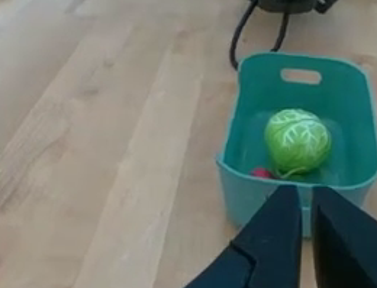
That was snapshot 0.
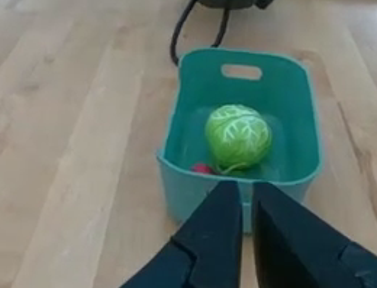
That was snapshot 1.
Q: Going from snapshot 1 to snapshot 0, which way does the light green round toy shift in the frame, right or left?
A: right
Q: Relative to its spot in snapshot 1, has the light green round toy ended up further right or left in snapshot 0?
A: right
